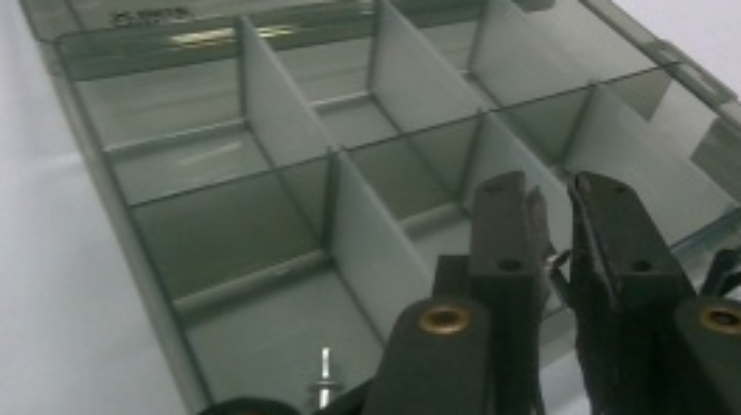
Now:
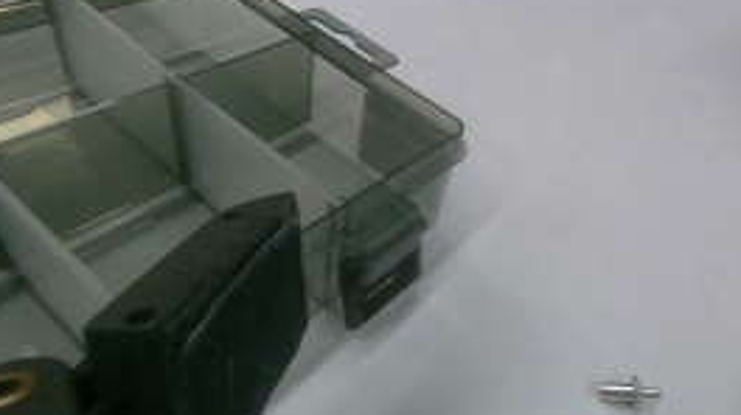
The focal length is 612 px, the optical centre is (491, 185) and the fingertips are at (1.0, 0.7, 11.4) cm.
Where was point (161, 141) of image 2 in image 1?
[555, 136]
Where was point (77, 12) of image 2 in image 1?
[511, 18]
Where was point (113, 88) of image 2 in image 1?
[522, 86]
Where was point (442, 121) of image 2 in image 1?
out of view
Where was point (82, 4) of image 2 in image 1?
[520, 12]
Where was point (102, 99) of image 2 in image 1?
[512, 94]
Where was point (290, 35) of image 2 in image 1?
[654, 61]
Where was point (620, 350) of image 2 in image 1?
out of view
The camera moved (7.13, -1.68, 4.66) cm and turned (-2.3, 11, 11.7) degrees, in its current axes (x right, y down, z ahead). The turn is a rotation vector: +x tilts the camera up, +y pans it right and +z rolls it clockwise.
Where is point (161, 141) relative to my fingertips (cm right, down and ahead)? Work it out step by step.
Same point in image 1: (555, 136)
Lens distortion: small
With the camera's turn undone = (555, 136) rotated by (2.3, -11, -11.7) degrees = (424, 111)
Shift in x = 424 − 161 = 263 px
Pixels from centre = 424 − 491 = -67 px
Depth = (focal length × move right − pixels from centre × move ahead) ÷ shift = (612 × 7.13 − (-67) × 4.66) ÷ 263 = (4363.56 − (-312.22)) ÷ 263 = 4675.78 ÷ 263 = 17.8 cm
Right of the camera = (x − centre x) × depth ÷ focal length = (161 − 491) × 17.8 ÷ 612 = -9.6 cm
Down from the camera = (y − centre y) × depth ÷ focal length = (141 − 185) × 17.8 ÷ 612 = -1.3 cm
From the fingertips = (right, down, depth) − fingertips = (-9.6, -1.3, 17.8) − (1.0, 0.7, 11.4) = (-10.6, -2.0, 6.4) cm
If I closed now, would that point be between the fingertips? no
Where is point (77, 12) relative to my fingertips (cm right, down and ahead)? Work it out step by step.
Same point in image 1: (511, 18)
Lens distortion: small
With the camera's turn undone = (511, 18) rotated by (2.3, -11, -11.7) degrees = (355, 0)
Shift in x = 355 − 77 = 278 px
Pixels from centre = 355 − 491 = -136 px
Depth = (focal length × move right − pixels from centre × move ahead) ÷ shift = (612 × 7.13 − (-136) × 4.66) ÷ 278 = (4363.56 − (-633.76)) ÷ 278 = 4997.32 ÷ 278 = 18.0 cm
Right of the camera ≈ -12.4 cm
Down from the camera ≈ -5.1 cm
From the fingertips = (right, down, depth) − fingertips = (-12.4, -5.1, 18.0) − (1.0, 0.7, 11.4) = (-13.4, -5.8, 6.6) cm
If I closed now, would that point be between the fingertips? no
